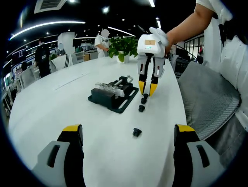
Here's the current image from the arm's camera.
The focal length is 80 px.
[request] I want to know how far the point at x=157, y=68 is from the lone stopper @ x=136, y=133.
[reply] 0.187m
[request] What's the distance to the lone stopper @ x=136, y=133 from the camera position?
[reply] 0.151m
[request] How far away from the viewer does the point at x=72, y=94 sit?
[reply] 0.294m
[request] Which is closer to the camera if you compare the point at x=88, y=62 and the point at x=100, y=110?
[reply] The point at x=100, y=110
[request] Which of the two, the point at x=157, y=68 or the point at x=121, y=49, is further from the camera?
[reply] The point at x=121, y=49
[request] I need the actual distance from the point at x=121, y=49 to the point at x=100, y=110, not the on-screen one.
[reply] 0.690m
[request] Now determine: the point at x=174, y=116 or the point at x=83, y=81, which is farther from the camera?
[reply] The point at x=83, y=81
